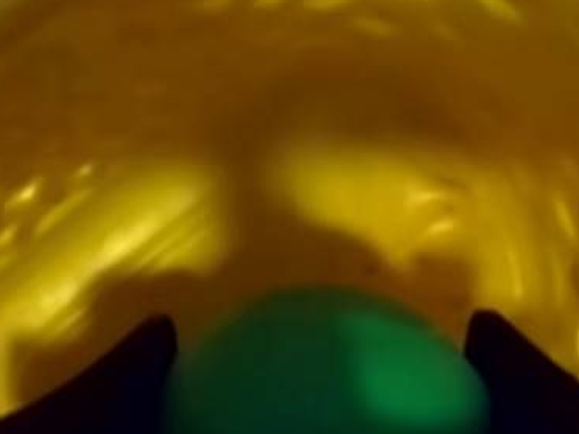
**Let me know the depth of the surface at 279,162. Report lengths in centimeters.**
16.9cm

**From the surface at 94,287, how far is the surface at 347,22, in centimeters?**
10.0cm

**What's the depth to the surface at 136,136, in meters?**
0.160m

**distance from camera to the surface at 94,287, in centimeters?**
16.7cm

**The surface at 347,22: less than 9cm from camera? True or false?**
false

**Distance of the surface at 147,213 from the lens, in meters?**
0.168m

